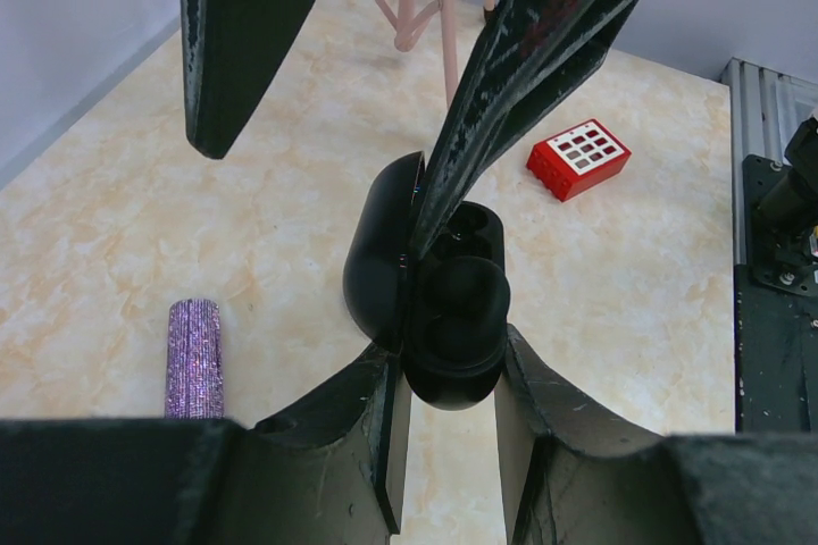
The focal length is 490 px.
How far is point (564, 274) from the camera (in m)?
0.49
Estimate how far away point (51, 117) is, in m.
0.51
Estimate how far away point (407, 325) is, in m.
0.11
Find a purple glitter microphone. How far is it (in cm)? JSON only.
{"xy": [193, 368], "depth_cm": 35.6}
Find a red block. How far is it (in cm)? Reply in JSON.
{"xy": [582, 156], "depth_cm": 53.8}
